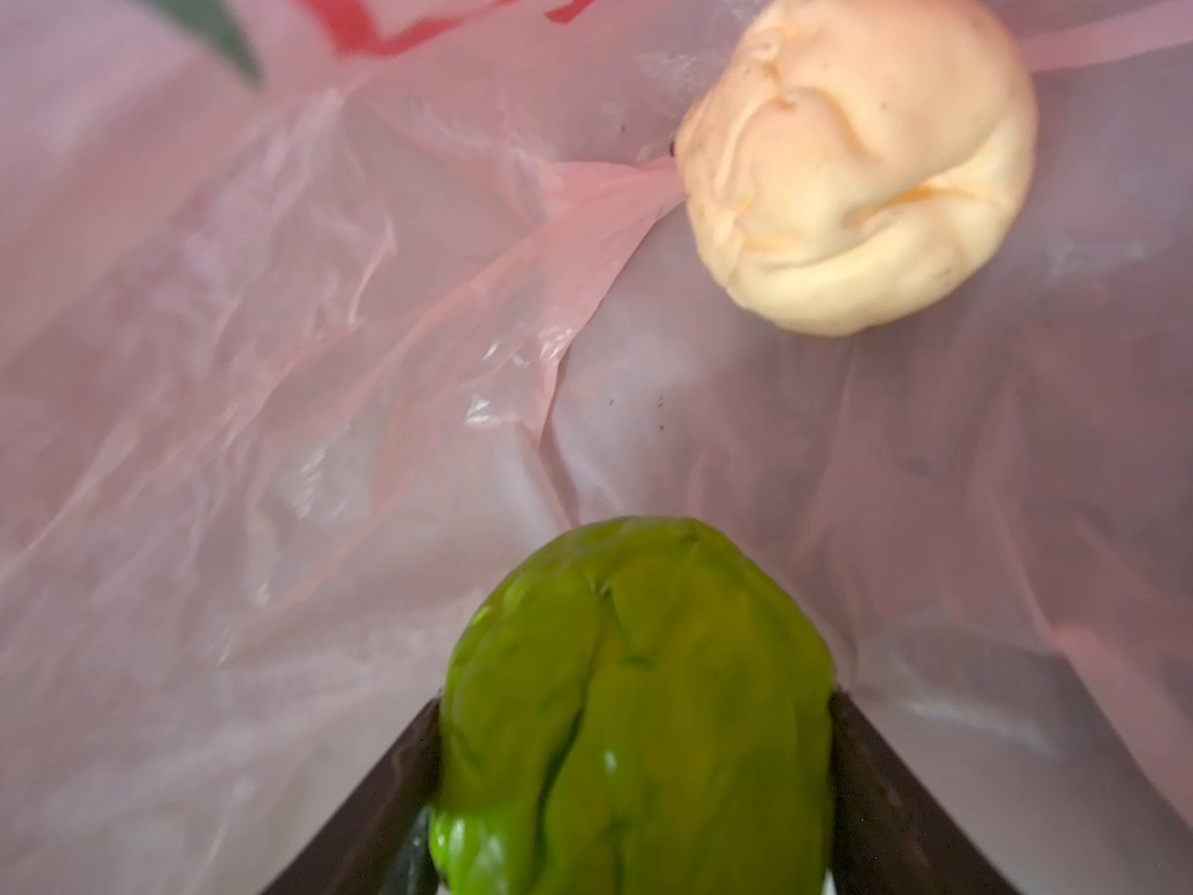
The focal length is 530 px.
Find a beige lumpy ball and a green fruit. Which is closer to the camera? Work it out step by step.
Beige lumpy ball: at (854, 150), depth: about 9.0 cm
Green fruit: at (633, 791), depth: about 6.8 cm
Depths: 6.8 < 9.0
Answer: green fruit
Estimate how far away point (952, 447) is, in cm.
12.3
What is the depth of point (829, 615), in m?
0.133
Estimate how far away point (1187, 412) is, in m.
0.102
